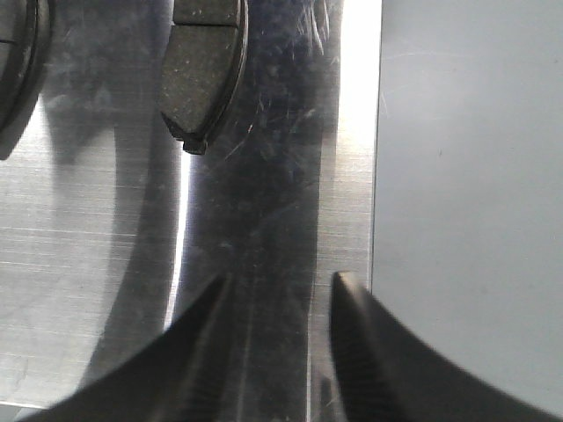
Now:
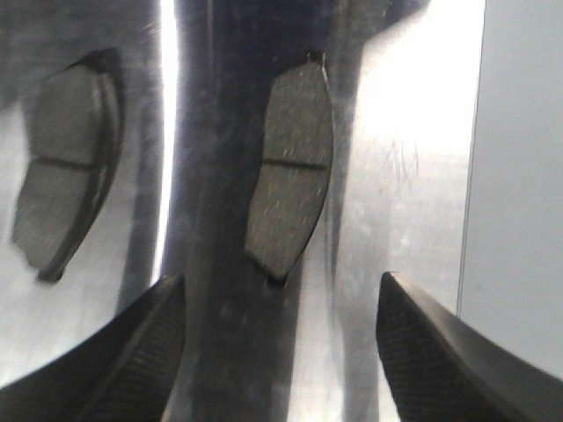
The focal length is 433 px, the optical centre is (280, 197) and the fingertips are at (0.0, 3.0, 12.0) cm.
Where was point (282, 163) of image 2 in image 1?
[191, 23]
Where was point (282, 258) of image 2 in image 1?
[192, 113]
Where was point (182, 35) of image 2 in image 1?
out of view
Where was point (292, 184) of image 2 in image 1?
[201, 42]
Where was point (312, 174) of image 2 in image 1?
[220, 31]
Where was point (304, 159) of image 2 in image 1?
[213, 18]
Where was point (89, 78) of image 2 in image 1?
out of view
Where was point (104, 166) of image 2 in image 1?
[29, 45]
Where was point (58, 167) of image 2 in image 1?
out of view
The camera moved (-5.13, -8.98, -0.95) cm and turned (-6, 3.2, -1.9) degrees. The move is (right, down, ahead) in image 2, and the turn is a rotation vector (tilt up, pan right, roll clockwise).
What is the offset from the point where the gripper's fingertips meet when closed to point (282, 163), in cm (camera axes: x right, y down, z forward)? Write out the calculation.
Same point in image 1: (191, 23)
Lens distortion: small
Without the rotation = (191, 23) rotated by (6, -3.2, 1.9) degrees = (167, -38)
Disparity in y = -38 − 163 = -201 px
Pixels from centre = -38 − 197 = -235 px
Depth = (focal length × move down − pixels from centre × move ahead) / disparity = (433 × (-8.98) − (-235) × (-0.95)) / (-201) = (-3888.34 − 223.25) / (-201) = -4111.59 / (-201) = 20.5 cm
Right of the camera = (x − centre x) × depth / focal length = (282 − 280) × 20.5 / 433 = 0.1 cm
Down from the camera = (y − centre y) × depth / focal length = (163 − 197) × 20.5 / 433 = -1.6 cm
From the fingertips = (right, down, depth) − fingertips = (0.1, -1.6, 20.5) − (0.0, 3.0, 12.0) = (0.1, -4.6, 8.5) cm
Between the fingers? no
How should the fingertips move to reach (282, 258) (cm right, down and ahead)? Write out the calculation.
Same point in image 1: (192, 113)
Lens distortion: small
Without the rotation = (192, 113) rotated by (6, -3.2, 1.9) degrees = (167, 60)
Disparity in y = 60 − 258 = -198 px
Pixels from centre = 60 − 197 = -137 px
Depth = (focal length × move down − pixels from centre × move ahead) / disparity = (433 × (-8.98) − (-137) × (-0.95)) / (-198) = (-3888.34 − 130.15) / (-198) = -4018.49 / (-198) = 20.3 cm
Right of the camera = (x − centre x) × depth / focal length = (282 − 280) × 20.3 / 433 = 0.1 cm
Down from the camera = (y − centre y) × depth / focal length = (258 − 197) × 20.3 / 433 = 2.9 cm
From the fingertips = (right, down, depth) − fingertips = (0.1, 2.9, 20.3) − (0.0, 3.0, 12.0) = (0.1, -0.1, 8.3) cm
Between the fingers? no
